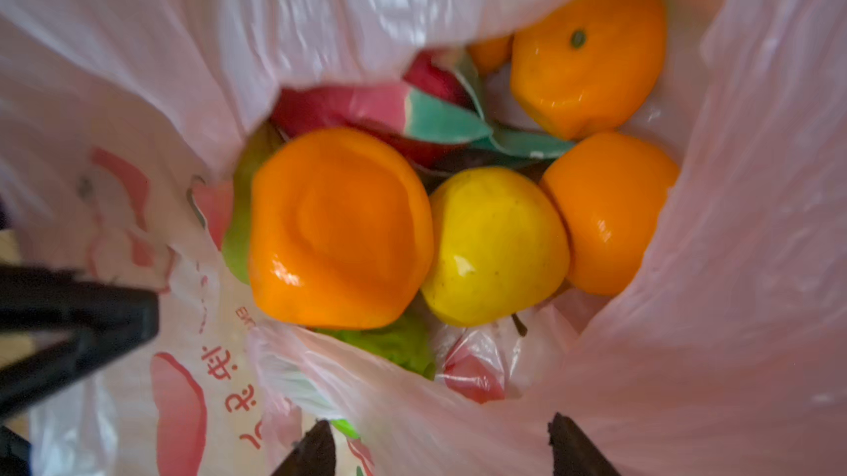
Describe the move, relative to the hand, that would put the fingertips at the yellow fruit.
2.2cm to the right, 2.7cm up and 5.9cm forward

